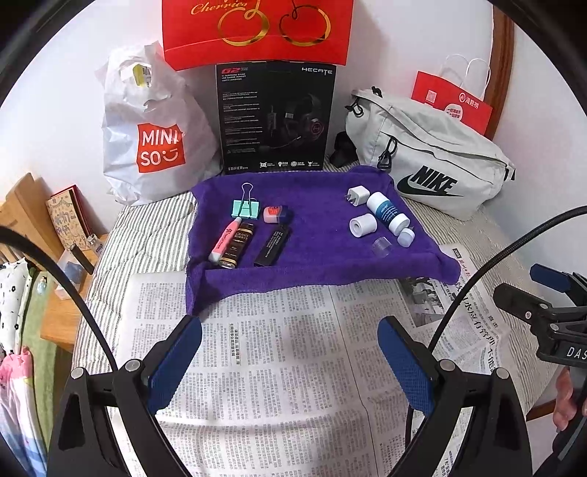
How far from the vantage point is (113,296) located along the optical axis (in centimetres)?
24.4

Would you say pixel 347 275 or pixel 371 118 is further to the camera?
pixel 371 118

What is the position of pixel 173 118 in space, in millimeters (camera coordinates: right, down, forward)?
(-169, -197, 250)

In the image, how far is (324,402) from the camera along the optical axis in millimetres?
183

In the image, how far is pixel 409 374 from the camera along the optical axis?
0.071 metres

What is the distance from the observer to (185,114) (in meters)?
0.262

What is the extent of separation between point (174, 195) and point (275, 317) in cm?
31.0

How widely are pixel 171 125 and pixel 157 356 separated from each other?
31.8 centimetres

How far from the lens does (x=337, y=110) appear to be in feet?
1.446

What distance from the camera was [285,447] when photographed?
0.489ft

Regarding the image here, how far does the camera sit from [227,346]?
0.221 meters

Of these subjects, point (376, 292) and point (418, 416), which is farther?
point (376, 292)

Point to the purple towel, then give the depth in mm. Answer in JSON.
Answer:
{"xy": [316, 239], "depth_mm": 321}

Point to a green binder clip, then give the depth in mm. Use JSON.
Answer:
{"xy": [245, 206], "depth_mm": 339}

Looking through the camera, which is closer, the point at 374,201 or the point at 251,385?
the point at 251,385

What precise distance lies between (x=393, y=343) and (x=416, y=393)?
0.029 metres

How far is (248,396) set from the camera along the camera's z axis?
186 mm

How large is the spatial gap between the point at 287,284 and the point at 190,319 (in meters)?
0.167

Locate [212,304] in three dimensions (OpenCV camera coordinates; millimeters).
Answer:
(-92, 59, 251)

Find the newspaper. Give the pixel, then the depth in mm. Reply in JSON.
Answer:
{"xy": [279, 367], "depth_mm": 209}
